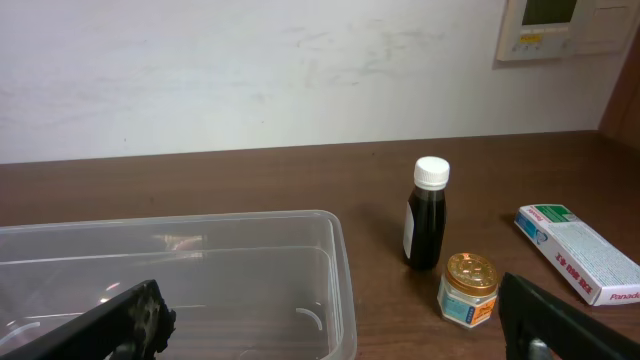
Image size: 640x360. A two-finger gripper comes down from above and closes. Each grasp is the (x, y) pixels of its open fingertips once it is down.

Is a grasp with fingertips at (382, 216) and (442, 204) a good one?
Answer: No

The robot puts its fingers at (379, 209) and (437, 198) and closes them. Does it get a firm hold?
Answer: No

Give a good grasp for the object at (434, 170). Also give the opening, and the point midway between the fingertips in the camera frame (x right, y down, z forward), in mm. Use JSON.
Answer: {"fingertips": [[402, 200], [456, 188]], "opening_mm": 55, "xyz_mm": [102, 14, 291]}

